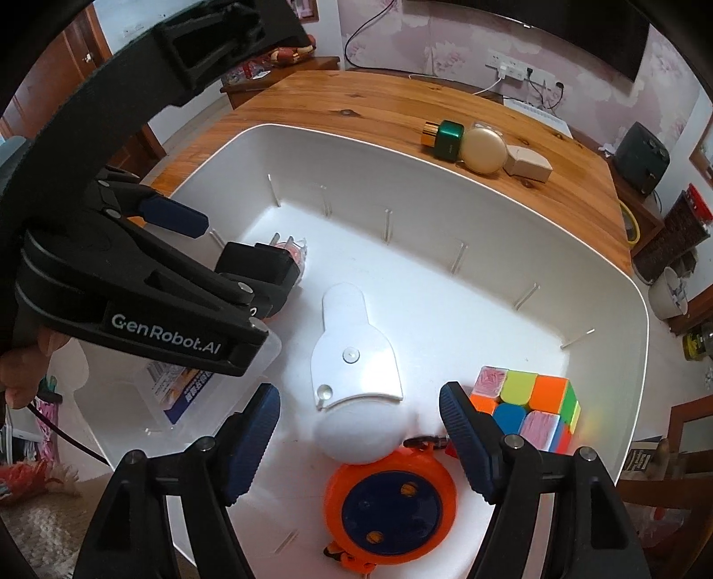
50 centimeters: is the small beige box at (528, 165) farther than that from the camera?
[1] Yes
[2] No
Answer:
2
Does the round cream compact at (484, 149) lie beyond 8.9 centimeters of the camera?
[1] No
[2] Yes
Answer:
2
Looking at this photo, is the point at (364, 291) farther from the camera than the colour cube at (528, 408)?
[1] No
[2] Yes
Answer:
2
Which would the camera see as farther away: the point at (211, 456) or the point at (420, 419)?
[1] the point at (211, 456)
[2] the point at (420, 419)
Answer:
2
